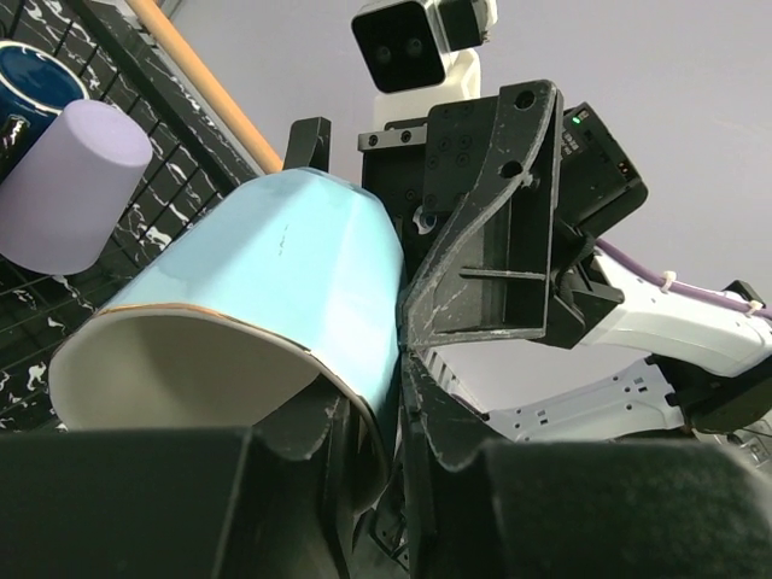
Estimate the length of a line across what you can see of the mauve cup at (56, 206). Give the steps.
True size ≈ 14.5 cm
Edge pixels: (24, 267), (110, 106)
Apparent size = √((110 - 24)² + (267 - 106)²) = 183 px
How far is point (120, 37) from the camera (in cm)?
66.5
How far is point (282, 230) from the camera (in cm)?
12.3
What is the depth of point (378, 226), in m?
0.162
